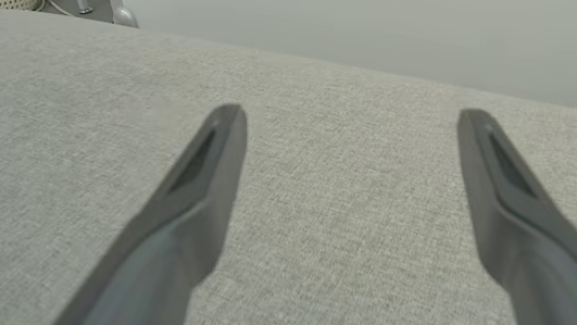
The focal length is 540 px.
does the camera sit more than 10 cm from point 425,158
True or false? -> true
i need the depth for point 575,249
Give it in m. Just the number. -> 0.074
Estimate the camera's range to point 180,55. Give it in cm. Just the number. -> 38.8
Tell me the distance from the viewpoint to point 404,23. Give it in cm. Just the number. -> 54.7
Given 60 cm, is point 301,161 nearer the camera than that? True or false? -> true
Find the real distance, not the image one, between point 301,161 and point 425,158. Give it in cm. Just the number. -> 6.2
